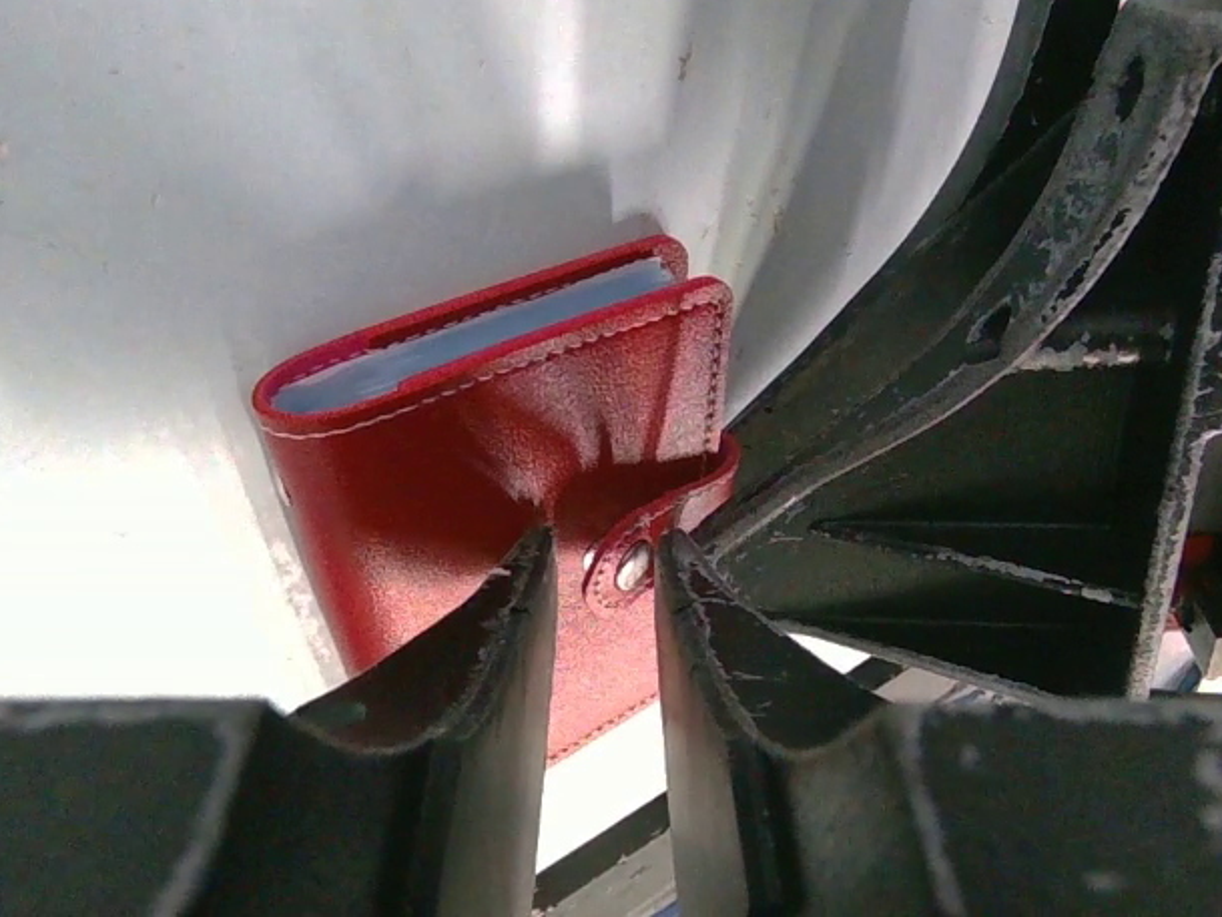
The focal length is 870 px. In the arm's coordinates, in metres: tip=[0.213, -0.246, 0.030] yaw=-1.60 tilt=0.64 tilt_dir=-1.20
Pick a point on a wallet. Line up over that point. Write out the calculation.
Wallet: at (508, 414)
Going straight down, the gripper lands at: (579, 522)
Gap right in the image ≈ -0.012 m
Gap up in the image ≈ 0.028 m
Image right, in the arm's axes = (cos(yaw), sin(yaw)) = (cos(-1.60), sin(-1.60)) = (-0.029, -1.000)
Image up, in the arm's axes = (-sin(yaw), cos(yaw)) = (1.000, -0.029)
Move = gap right × image right + gap up × image up = -0.012 × (-0.029, -1.000) + 0.028 × (1.000, -0.029) = (0.028, 0.011) m
Goal = tip + move = (0.213, -0.246) + (0.028, 0.011) = (0.241, -0.235) m
Distance to move = √(0.028² + 0.011²) = 0.030 m
Lined up already (within 0.02 m)? 0.030 ≥ 0.02, so no
